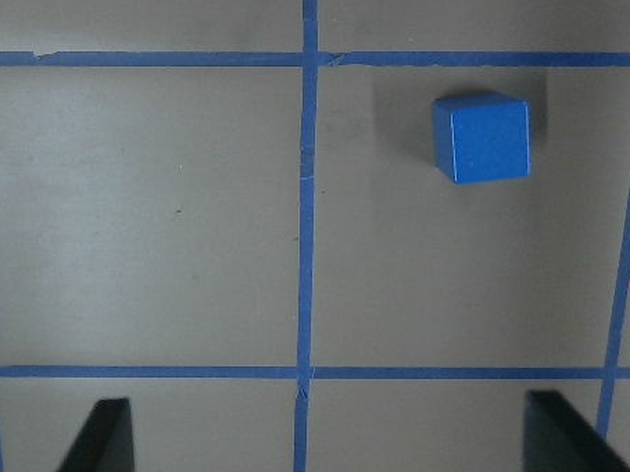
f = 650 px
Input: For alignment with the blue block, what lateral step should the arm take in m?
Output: right 0.118
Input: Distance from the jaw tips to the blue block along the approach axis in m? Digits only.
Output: 0.257
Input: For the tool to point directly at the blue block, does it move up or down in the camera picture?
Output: up
